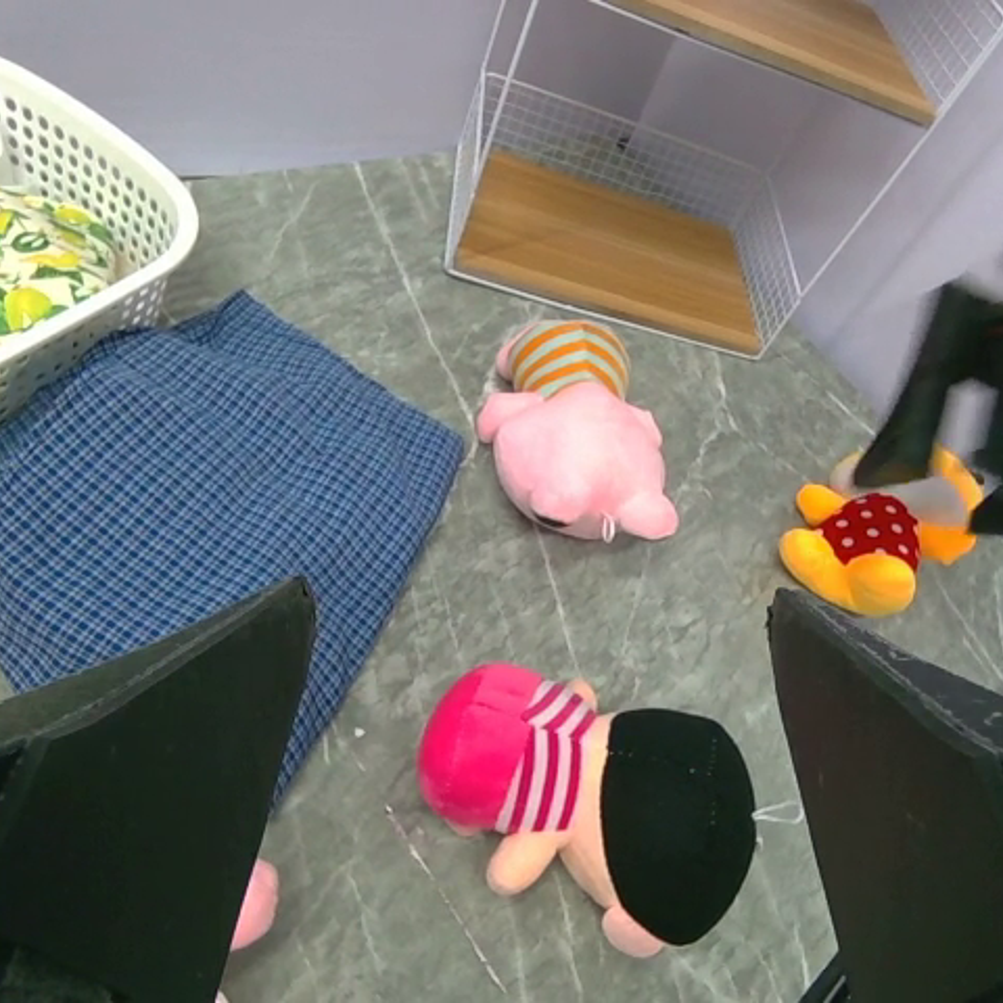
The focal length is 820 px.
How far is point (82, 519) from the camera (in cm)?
39.5
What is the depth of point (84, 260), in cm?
46.2
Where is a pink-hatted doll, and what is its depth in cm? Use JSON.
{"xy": [638, 795], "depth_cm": 39.0}
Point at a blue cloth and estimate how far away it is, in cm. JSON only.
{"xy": [214, 460], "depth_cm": 44.5}
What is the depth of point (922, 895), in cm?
8.3
